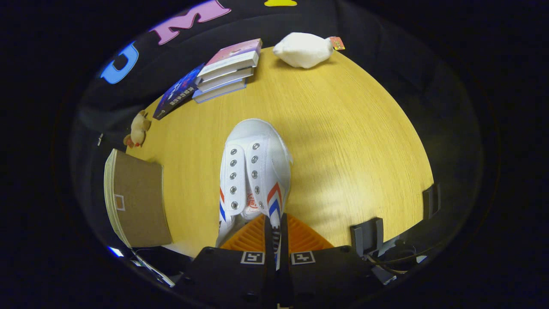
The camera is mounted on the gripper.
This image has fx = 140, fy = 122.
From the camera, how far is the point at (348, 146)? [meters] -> 0.224 meters
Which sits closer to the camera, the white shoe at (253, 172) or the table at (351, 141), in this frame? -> the white shoe
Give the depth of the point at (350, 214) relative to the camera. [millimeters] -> 189 millimeters
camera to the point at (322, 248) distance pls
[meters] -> 0.075 meters
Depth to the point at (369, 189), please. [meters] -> 0.195 meters
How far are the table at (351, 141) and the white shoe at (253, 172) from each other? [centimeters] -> 18.5 centimeters
